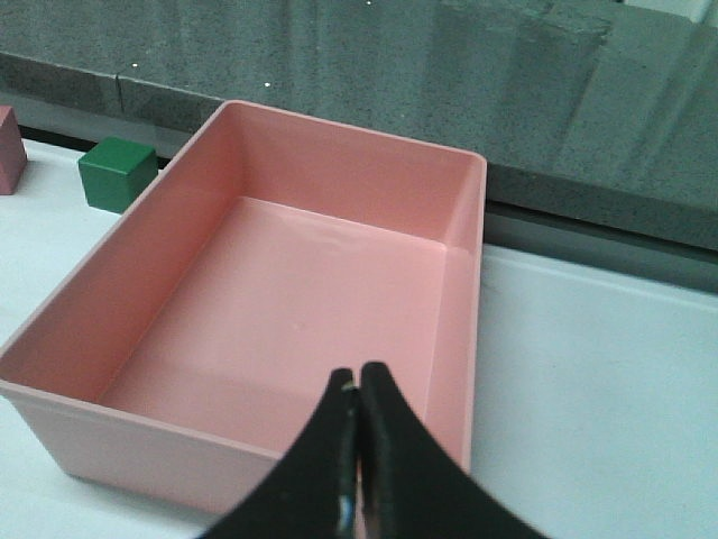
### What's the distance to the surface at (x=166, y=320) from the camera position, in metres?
Roughly 0.417 metres from the viewpoint.

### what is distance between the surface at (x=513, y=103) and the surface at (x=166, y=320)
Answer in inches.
They're about 16.0 inches apart.

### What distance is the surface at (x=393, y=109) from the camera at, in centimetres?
Somewhere near 53.8 centimetres.

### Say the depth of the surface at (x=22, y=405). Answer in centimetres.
Depth: 27.2 centimetres.

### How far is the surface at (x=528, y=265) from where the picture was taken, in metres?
Around 0.529 metres.

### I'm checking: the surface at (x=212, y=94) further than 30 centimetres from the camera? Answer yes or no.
yes

